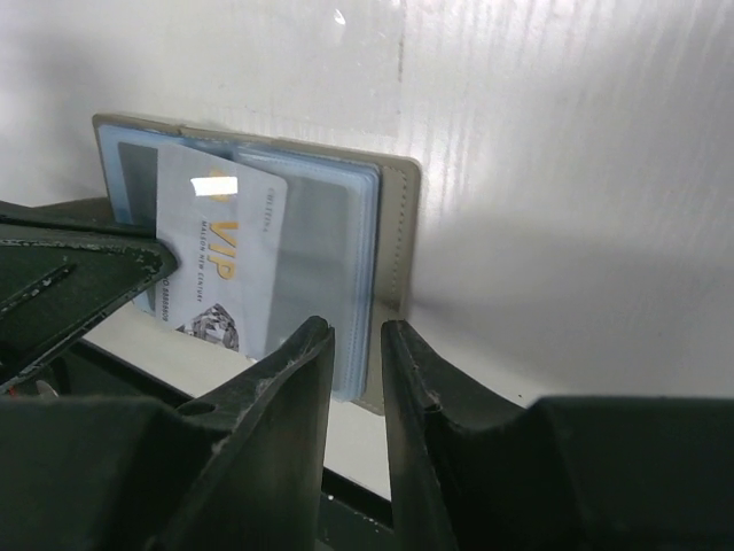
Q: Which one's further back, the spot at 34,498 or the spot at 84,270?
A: the spot at 84,270
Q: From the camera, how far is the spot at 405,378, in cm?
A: roughly 9 cm
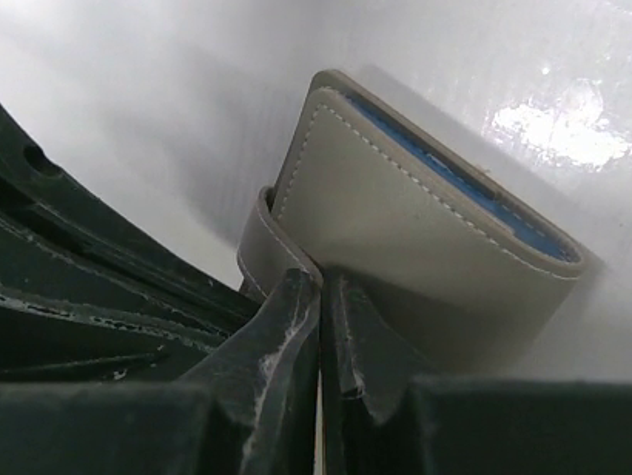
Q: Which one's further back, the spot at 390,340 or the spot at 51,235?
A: the spot at 51,235
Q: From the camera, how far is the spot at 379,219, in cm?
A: roughly 13 cm
